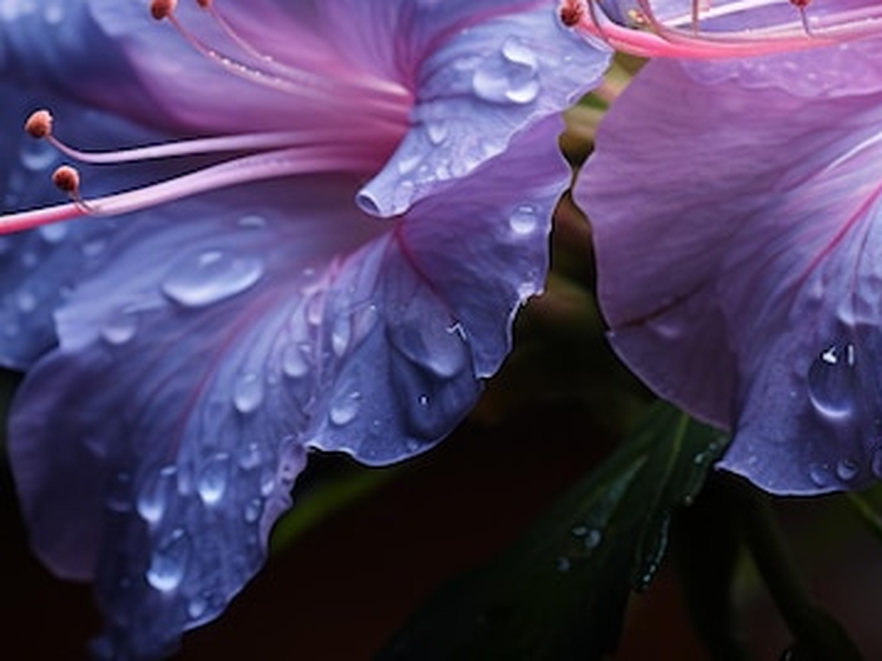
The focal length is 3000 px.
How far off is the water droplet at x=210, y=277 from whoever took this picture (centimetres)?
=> about 31.1 centimetres
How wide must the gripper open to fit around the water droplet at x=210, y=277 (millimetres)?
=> about 5 millimetres
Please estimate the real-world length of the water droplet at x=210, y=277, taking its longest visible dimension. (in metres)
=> about 0.011 metres
